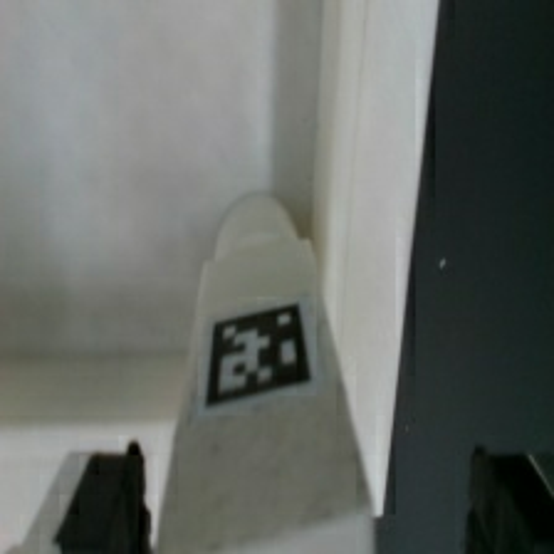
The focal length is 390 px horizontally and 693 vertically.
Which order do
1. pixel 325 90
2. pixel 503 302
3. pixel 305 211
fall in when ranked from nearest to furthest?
pixel 325 90 → pixel 305 211 → pixel 503 302

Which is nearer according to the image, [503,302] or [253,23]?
[253,23]

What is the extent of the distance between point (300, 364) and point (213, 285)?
3.2cm

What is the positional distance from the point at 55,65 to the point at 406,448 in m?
0.158

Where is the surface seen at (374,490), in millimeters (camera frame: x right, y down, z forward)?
(33, 44, 139)

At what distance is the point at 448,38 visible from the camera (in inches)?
5.50

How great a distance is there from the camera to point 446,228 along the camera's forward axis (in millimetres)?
155

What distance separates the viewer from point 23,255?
132mm

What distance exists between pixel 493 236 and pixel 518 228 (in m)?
0.011

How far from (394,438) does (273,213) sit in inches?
3.38

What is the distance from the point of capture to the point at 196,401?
0.253 ft

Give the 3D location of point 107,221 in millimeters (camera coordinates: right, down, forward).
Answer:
(-59, -10, 133)

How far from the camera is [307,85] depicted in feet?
0.435

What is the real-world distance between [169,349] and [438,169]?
109 millimetres

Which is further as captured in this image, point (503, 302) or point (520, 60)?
point (503, 302)

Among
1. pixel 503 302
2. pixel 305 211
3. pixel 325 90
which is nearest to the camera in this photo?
pixel 325 90

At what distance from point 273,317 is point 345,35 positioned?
0.160 feet

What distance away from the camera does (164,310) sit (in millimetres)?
142

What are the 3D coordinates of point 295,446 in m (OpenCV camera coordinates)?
(0.003, 0.017, 0.068)

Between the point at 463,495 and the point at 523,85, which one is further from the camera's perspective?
the point at 463,495

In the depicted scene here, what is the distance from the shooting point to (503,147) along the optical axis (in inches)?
5.95

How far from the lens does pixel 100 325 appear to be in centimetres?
14.0

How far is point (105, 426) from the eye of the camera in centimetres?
12.0
